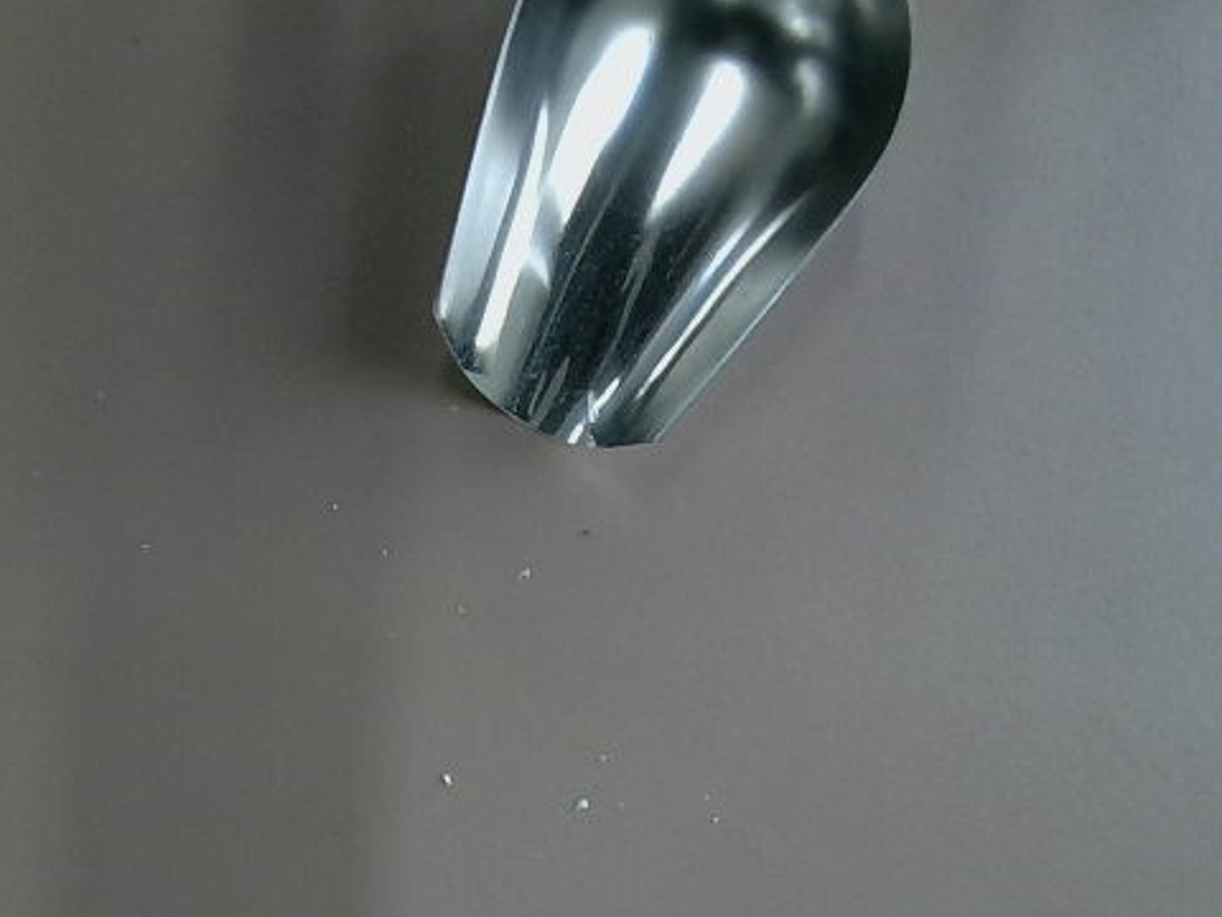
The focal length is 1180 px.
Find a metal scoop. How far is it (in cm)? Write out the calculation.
Position in the image: (663, 199)
Edge pixels: (478, 129), (829, 234)
Apparent span = sqrt((829 - 478)**2 + (234 - 129)**2) = 366 px
Actual span ~ 9.2 cm
Depth = focal length * actual span / apparent span = 1180 * 9.2 / 366 = 29.7 cm
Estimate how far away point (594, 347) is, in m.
0.31
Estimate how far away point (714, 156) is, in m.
0.30
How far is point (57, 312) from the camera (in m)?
0.33
